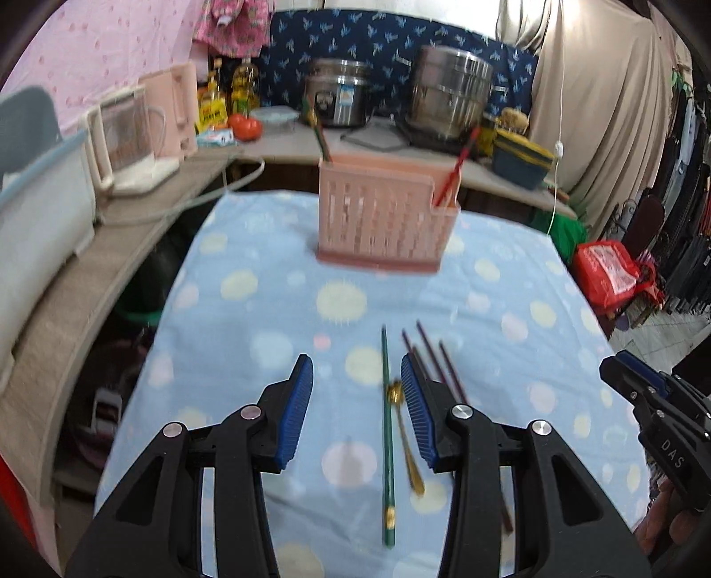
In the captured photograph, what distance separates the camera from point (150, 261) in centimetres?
46.1

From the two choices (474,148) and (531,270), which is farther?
(474,148)

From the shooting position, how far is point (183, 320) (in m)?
0.292

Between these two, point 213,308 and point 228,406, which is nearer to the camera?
point 228,406

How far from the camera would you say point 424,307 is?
1.144 ft

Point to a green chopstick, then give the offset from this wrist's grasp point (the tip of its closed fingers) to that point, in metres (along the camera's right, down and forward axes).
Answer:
[388,427], offset (0.031, 0.098, 0.106)

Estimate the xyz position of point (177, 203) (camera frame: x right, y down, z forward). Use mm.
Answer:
(-297, -141, 368)

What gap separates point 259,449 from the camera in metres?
0.063

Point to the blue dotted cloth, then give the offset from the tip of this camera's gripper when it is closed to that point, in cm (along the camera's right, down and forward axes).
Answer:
[267,320], offset (-10.4, 0.3, 18.0)

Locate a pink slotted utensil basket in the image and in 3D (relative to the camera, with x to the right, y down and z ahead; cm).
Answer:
(381,217), at (3.2, -8.9, 33.4)

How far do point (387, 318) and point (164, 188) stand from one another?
0.473m

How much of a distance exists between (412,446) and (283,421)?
0.201m

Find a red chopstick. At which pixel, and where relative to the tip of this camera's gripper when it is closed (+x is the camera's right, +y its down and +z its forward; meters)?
[458, 167], offset (0.142, -0.202, 0.203)

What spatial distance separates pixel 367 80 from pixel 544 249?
78.3 cm

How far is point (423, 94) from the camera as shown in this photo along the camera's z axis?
688mm

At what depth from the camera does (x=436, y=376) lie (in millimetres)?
280

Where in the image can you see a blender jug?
(129, 138)

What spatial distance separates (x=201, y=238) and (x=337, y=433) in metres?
0.375

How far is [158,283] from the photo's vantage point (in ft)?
1.607

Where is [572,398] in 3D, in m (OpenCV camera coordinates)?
(0.289, 0.147, 0.257)

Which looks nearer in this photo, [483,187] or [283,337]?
[283,337]

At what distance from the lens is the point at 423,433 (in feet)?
0.254
